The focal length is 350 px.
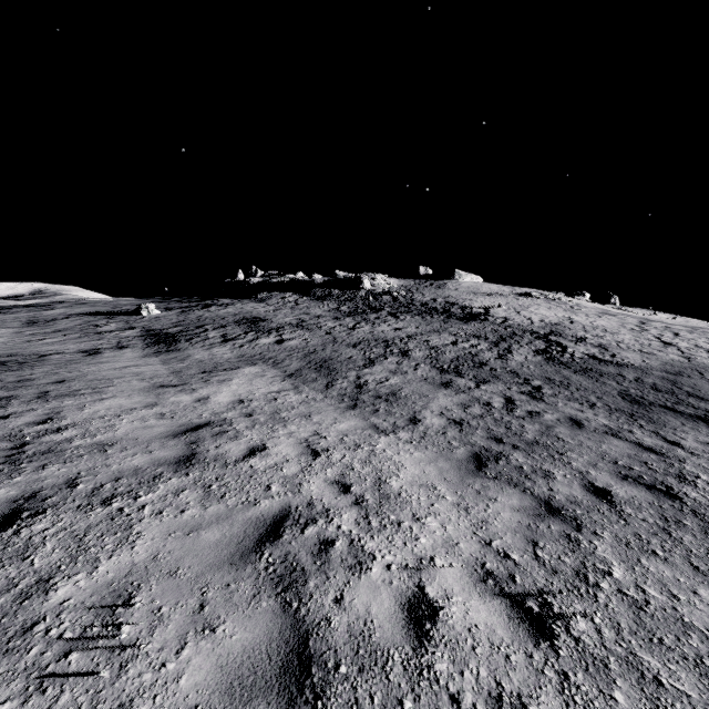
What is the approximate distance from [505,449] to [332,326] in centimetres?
1835

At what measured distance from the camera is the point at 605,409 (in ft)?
34.8

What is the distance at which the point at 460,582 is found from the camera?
3.68 metres

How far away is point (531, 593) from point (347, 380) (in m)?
9.59

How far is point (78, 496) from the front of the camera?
15.6 feet

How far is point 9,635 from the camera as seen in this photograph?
284 centimetres

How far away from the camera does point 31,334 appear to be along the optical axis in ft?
71.4

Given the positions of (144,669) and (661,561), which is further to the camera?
(661,561)

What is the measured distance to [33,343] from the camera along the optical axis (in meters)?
18.1

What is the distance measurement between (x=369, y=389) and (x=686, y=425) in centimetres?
874

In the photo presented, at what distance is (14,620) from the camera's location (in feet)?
9.71

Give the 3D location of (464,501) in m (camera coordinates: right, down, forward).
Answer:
(1.66, 2.21, 5.33)

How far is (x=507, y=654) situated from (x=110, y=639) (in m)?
3.23

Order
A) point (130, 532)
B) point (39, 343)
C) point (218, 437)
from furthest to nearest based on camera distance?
point (39, 343), point (218, 437), point (130, 532)

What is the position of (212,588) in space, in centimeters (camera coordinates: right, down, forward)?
(-136, 224, 339)

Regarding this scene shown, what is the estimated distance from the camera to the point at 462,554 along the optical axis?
4.11 m

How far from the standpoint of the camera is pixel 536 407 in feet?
34.3

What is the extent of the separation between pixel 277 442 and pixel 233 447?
830mm

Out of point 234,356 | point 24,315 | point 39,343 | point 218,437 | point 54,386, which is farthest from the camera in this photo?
point 24,315

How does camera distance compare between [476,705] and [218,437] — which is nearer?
[476,705]

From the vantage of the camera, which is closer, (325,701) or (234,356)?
(325,701)

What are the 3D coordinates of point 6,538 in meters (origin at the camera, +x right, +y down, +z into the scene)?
(-3.82, 2.02, 3.88)

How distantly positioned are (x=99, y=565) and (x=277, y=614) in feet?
6.44
